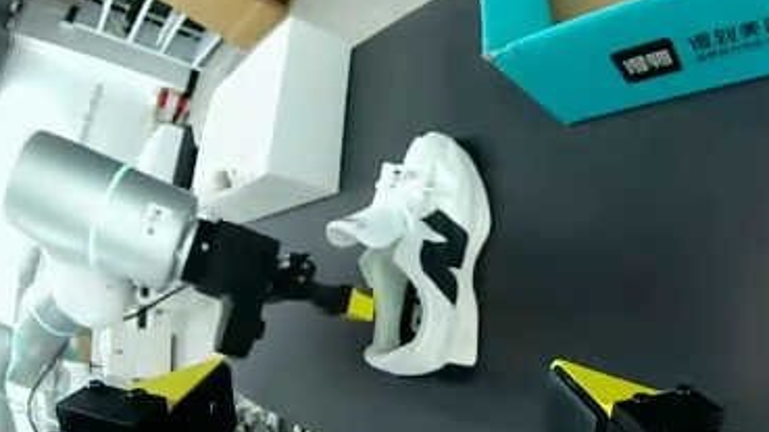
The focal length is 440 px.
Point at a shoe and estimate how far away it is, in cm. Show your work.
Location: (424, 230)
Edges: (391, 164), (453, 363)
Span in pixels = sqrt((453 - 391)^2 + (363 - 164)^2) = 208 px
Actual span ≈ 23.7 cm
Distance = focal length * actual span / span in pixels = 440 * 23.7 / 208 = 50.1 cm
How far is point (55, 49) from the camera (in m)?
3.699
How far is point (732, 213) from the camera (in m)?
0.307
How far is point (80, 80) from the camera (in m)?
3.953
